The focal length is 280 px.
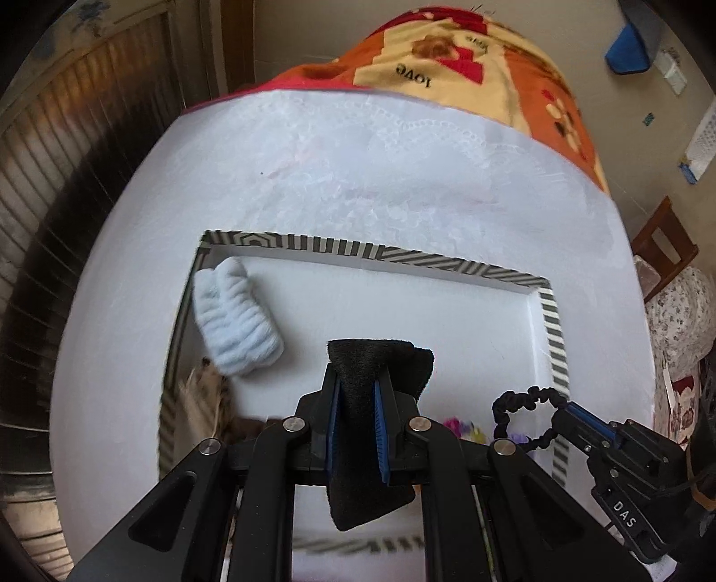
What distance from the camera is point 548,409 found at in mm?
205

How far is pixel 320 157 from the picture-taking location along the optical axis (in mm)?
267

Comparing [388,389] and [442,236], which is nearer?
[388,389]

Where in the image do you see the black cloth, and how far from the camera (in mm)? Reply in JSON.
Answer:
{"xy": [376, 363], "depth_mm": 112}

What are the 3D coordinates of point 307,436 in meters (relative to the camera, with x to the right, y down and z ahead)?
(-0.015, 0.041, 0.075)

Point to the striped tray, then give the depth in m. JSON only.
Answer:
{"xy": [552, 323], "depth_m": 0.224}

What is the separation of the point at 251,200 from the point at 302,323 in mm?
141

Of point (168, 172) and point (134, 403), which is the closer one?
point (134, 403)

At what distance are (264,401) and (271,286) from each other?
93 mm

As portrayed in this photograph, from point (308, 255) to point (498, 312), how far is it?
189mm

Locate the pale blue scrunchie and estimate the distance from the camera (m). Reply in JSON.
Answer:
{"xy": [235, 313], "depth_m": 0.171}

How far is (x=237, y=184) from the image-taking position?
0.257 metres

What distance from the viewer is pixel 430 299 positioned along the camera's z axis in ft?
0.792

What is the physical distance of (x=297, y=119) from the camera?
26.2cm

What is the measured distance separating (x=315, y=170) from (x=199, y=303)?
18.3 centimetres

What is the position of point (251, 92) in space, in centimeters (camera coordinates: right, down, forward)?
(-13.7, -26.7, 26.0)

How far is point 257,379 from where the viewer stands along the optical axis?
0.192 metres

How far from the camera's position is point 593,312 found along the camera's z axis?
284 mm

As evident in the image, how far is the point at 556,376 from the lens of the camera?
0.684 feet

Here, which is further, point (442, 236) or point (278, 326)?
point (442, 236)
